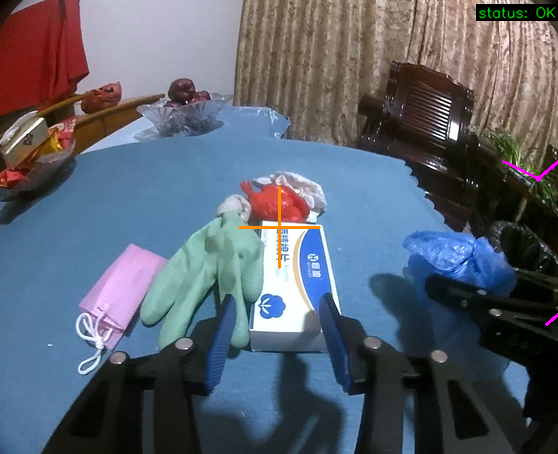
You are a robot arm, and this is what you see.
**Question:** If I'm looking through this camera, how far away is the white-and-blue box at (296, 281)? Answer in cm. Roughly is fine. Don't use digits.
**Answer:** fifteen centimetres

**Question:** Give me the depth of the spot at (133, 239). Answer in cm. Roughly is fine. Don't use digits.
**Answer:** twenty-one centimetres

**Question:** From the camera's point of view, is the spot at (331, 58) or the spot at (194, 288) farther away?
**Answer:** the spot at (331, 58)

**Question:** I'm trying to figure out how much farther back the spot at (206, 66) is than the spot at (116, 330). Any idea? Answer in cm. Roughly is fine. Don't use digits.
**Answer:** one hundred sixty centimetres

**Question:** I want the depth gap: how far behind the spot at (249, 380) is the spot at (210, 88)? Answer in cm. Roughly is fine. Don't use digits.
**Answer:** one hundred seventy-nine centimetres

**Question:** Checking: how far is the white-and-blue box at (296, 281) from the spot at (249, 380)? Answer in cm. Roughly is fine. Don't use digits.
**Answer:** seven centimetres

